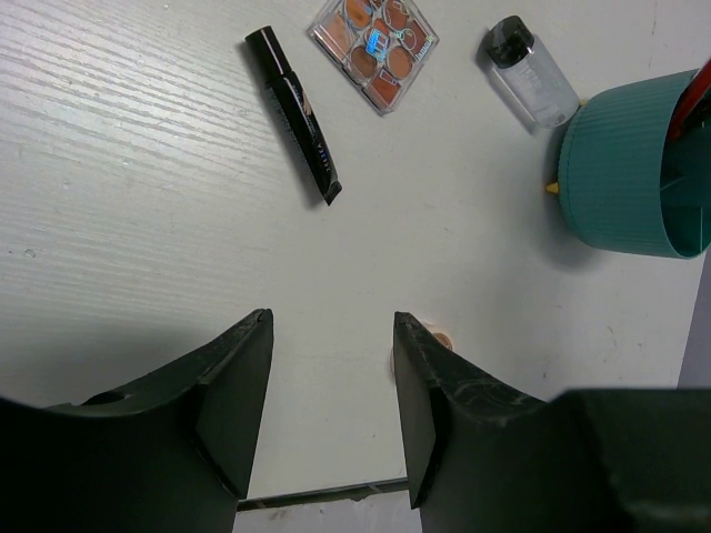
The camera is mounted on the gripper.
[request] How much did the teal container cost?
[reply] The photo can't tell me what the teal container cost.
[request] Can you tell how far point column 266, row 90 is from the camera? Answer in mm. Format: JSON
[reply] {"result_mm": 241}
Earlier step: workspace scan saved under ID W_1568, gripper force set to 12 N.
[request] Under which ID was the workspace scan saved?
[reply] W_1568
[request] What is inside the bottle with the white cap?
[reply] The bottle's cap is black, not white.
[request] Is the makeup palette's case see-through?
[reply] Yes, it's clear.
